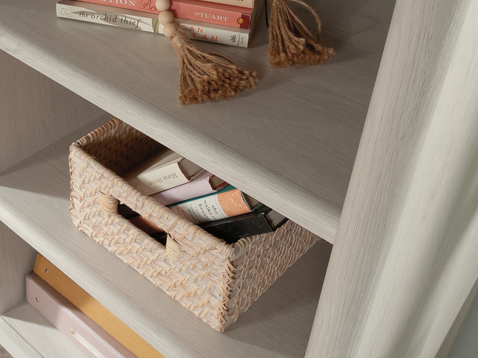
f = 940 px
Distance (the woven wicker basket at column 187, row 245, the black book at column 234, row 226)	63 millimetres.
the pink book at column 149, row 1 camera distance	1084 millimetres.
